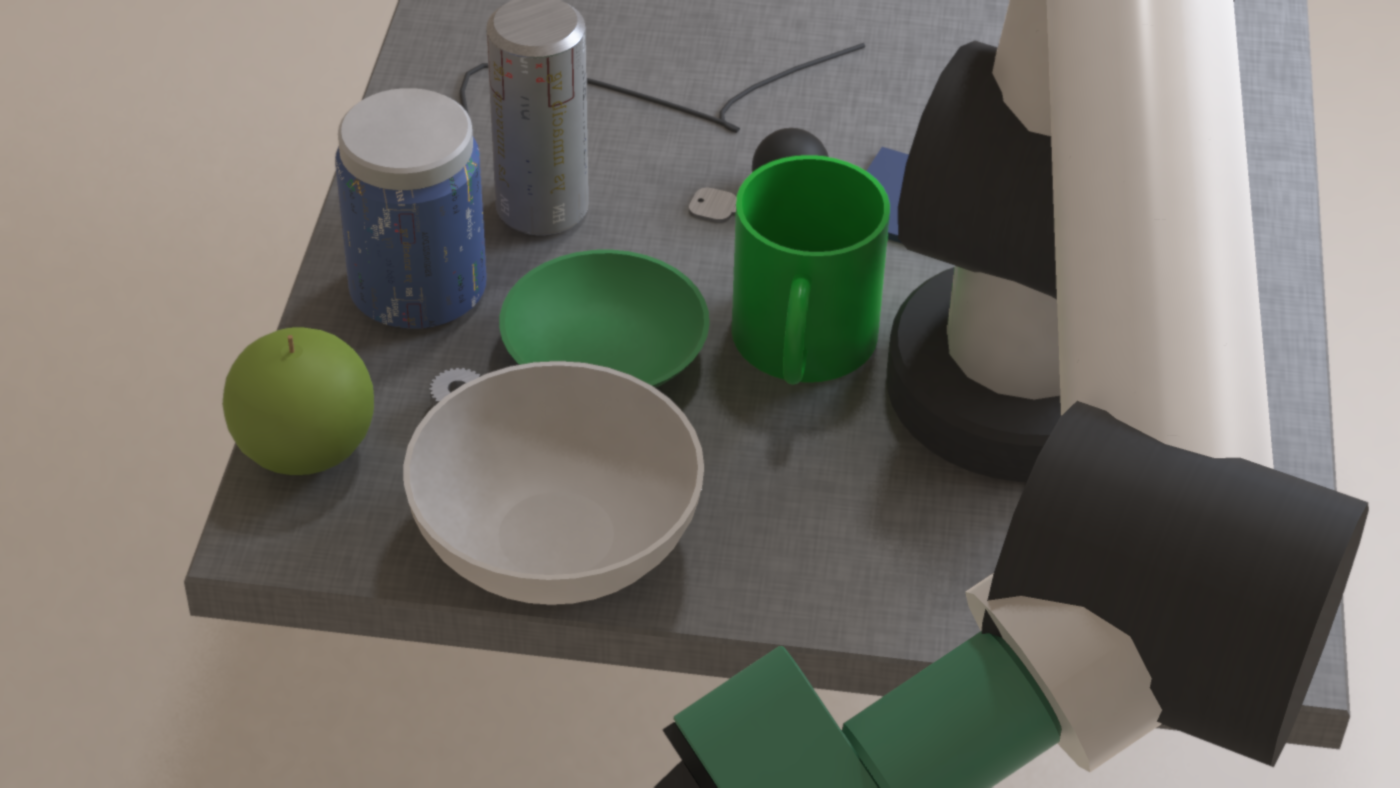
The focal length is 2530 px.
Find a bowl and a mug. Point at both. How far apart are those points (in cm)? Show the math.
Bowl: at (607, 314), depth ≈ 138.5 cm
Mug: at (809, 292), depth ≈ 129.5 cm
Difference across the image ≈ 10.7 cm
Depth difference = 138.5 − 129.5 = 9.0 cm
Distance = √(difference across the image² + depth difference²) = √(10.7² + 9.0²) = 14.0 cm
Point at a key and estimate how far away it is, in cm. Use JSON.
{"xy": [713, 205], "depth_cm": 145.3}
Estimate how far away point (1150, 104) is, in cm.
106.4
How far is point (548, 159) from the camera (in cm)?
139.2
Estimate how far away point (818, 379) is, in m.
1.355
